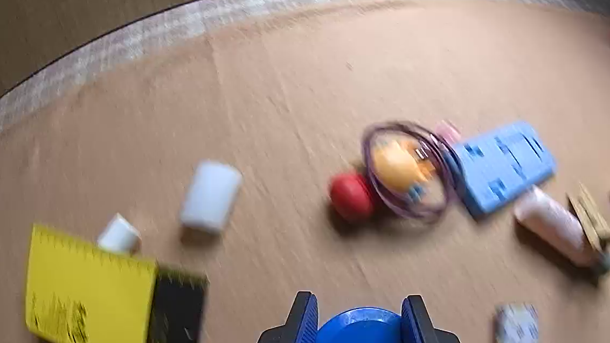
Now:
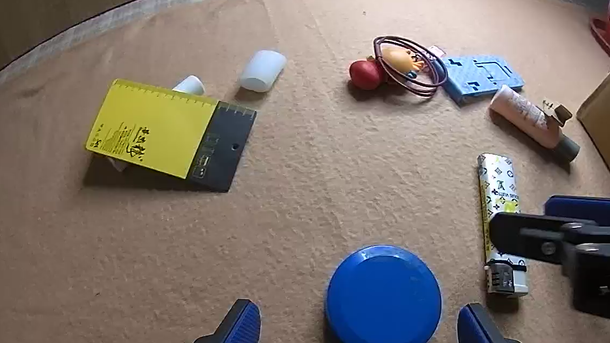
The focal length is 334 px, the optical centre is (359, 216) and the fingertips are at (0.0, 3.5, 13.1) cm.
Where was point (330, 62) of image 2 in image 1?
[301, 166]
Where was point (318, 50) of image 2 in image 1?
[285, 143]
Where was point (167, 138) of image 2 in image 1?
[108, 322]
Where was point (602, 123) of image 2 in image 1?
out of view
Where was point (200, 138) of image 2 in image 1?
[146, 322]
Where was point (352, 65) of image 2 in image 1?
[332, 182]
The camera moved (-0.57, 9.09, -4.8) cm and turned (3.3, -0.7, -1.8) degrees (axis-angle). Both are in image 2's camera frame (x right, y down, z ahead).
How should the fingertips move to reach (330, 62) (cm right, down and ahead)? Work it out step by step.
Match in image 1: (301, 166)
Lens distortion: too large to triangulate
Depth by eye: about 21.2 cm
Right of the camera: about -2.0 cm
Down from the camera: about -10.6 cm
From the fingertips = (right, down, depth) - fingertips = (-2.0, -10.6, 21.2) - (0.0, 3.5, 13.1) = (-2.0, -14.1, 8.1) cm
Is that point where the fingertips would close? no
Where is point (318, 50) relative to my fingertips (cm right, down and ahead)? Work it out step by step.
Match in image 1: (285, 143)
Lens distortion: too large to triangulate
Depth by eye: about 21.7 cm
Right of the camera: about -2.9 cm
Down from the camera: about -11.9 cm
From the fingertips = (right, down, depth) - fingertips = (-2.9, -11.9, 21.7) - (0.0, 3.5, 13.1) = (-2.9, -15.4, 8.6) cm
Is that point where the fingertips would close? no
